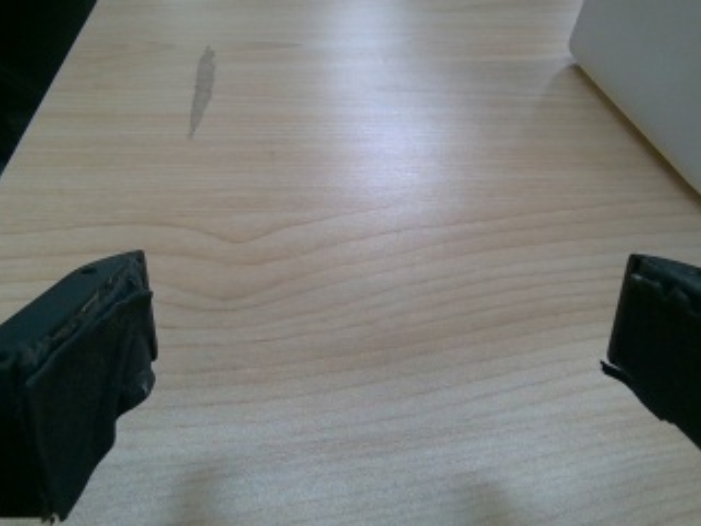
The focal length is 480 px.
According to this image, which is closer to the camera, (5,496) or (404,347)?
(5,496)

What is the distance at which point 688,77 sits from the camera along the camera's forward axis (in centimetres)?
20.3

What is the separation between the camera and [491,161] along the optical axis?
0.702ft

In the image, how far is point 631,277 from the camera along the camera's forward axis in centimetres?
8.6

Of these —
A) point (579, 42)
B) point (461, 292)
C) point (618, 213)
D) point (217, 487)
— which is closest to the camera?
point (217, 487)

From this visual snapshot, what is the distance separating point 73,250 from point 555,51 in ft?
0.98

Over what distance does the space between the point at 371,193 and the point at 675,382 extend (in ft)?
0.42

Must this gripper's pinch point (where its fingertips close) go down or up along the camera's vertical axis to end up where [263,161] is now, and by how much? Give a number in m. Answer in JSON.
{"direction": "up", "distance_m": 0.051}

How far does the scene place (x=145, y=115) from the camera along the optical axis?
8.60 inches

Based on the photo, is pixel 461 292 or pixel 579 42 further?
pixel 579 42

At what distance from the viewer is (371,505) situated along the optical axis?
0.365ft

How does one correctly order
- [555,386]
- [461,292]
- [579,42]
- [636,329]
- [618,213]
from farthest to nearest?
[579,42], [618,213], [461,292], [555,386], [636,329]

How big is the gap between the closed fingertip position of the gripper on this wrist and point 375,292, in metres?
0.04

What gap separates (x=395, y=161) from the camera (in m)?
0.21

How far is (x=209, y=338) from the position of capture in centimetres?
13.8

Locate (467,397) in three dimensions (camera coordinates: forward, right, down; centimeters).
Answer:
(13.3, 3.2, 3.7)

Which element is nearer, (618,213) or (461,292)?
(461,292)

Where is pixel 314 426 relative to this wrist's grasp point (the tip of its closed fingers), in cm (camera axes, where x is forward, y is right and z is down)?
(0.9, -1.5, 3.5)

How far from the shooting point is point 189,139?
20.7 cm

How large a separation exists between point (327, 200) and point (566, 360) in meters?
0.10

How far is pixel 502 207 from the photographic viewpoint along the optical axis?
19.2 centimetres

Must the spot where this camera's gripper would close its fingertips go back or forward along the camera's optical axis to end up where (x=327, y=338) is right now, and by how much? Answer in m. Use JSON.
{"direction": "forward", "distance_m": 0.028}

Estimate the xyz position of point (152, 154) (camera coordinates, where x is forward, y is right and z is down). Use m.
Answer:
(0.198, -0.084, -0.046)

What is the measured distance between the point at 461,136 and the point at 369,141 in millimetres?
45

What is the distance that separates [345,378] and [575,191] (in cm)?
13.4

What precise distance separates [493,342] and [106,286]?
111 millimetres

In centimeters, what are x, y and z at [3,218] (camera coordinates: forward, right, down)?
(16.5, -12.5, -1.6)
